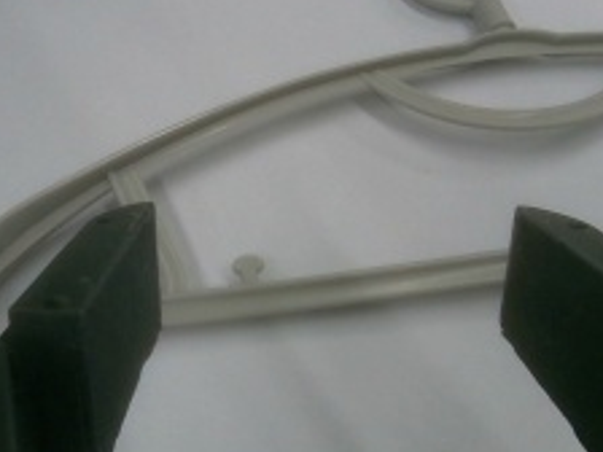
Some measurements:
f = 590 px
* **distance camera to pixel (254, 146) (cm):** 22.5
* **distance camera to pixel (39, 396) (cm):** 7.0
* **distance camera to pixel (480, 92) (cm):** 23.8
